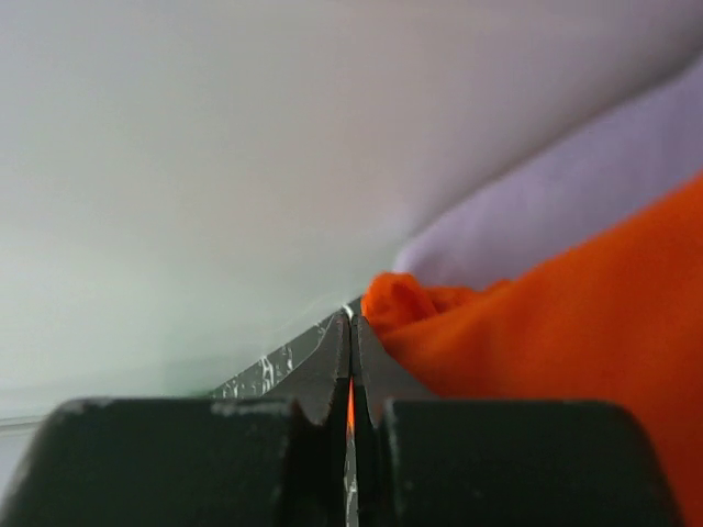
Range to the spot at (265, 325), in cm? 37.4 centimeters
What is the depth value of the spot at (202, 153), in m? 0.141 meters
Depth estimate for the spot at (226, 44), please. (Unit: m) 0.103 meters
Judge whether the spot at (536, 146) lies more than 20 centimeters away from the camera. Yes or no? no
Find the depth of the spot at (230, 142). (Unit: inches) 5.4 inches
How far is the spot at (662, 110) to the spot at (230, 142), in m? 0.120 meters
